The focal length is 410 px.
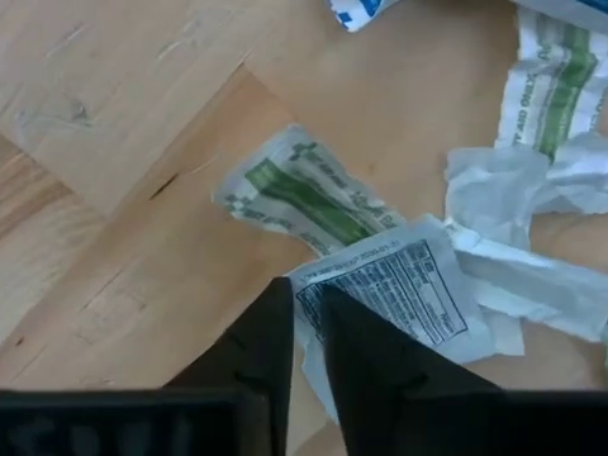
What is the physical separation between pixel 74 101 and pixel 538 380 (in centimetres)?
13.0

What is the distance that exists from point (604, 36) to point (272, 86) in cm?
6.2

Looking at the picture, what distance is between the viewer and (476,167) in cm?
8.3

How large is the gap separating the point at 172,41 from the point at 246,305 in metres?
0.06

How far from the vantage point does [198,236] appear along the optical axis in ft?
0.28

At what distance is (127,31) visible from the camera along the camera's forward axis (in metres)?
0.07

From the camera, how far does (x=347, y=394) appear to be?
8.3cm

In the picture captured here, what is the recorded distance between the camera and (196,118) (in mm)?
76

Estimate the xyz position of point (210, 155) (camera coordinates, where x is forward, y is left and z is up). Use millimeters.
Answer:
(79, 18, 14)

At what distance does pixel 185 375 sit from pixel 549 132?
3.09 inches

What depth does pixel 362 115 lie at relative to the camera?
0.08m

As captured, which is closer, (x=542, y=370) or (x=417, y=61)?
(x=417, y=61)

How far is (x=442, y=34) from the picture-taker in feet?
0.26

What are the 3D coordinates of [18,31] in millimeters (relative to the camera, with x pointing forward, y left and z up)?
(70, 52, 36)

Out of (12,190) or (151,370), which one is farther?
(151,370)

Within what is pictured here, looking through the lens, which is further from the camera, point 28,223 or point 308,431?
point 308,431

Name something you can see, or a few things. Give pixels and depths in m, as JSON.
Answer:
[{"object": "green-striped packet", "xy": [303, 203], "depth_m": 0.084}, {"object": "white printed packet", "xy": [392, 285], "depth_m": 0.092}]

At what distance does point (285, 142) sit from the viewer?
0.08 meters
